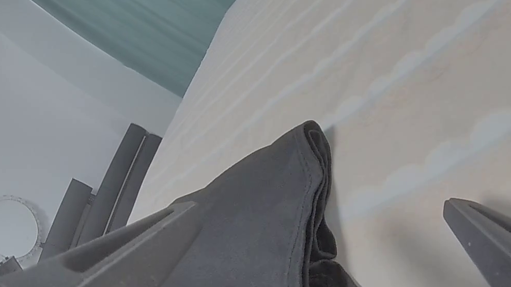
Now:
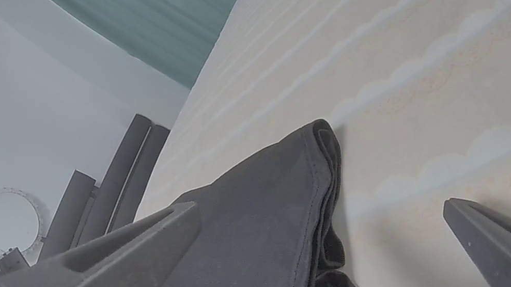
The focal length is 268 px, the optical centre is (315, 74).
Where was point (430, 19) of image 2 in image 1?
[322, 96]
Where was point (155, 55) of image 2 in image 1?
[149, 66]
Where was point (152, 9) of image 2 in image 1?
[145, 21]
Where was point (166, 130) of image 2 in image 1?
[159, 138]
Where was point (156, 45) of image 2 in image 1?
[149, 56]
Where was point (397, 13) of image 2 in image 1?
[308, 81]
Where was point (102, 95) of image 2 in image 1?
[97, 105]
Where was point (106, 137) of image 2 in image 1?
[102, 145]
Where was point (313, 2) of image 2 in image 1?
[267, 48]
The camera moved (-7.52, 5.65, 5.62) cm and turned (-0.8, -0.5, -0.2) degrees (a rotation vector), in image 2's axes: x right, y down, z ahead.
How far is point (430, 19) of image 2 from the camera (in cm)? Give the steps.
In image 1: (322, 96)
Lens distortion: too large to triangulate
Depth by eye ~ 18.5 cm
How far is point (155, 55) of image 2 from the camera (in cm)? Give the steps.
In image 1: (149, 66)
Lens distortion: too large to triangulate
Depth by eye ~ 215.0 cm
